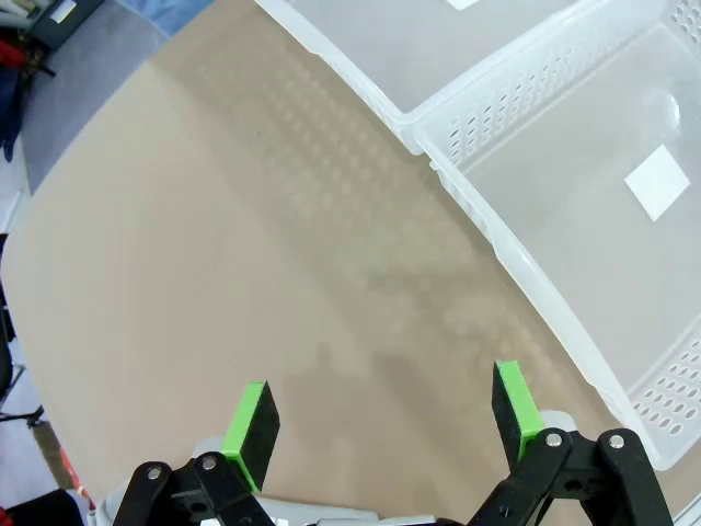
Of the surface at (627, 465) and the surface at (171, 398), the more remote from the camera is the surface at (171, 398).
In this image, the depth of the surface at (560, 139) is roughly 0.23m.
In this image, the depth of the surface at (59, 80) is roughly 1.66m.
